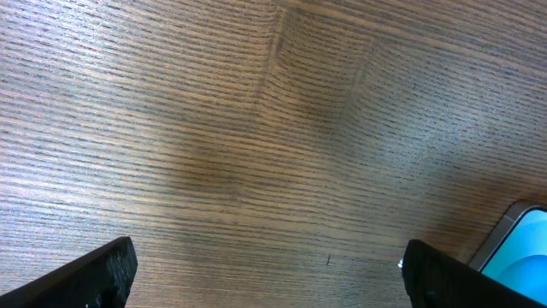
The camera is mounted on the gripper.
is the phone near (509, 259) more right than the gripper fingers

Yep.

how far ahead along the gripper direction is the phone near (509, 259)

Approximately 43 millimeters.

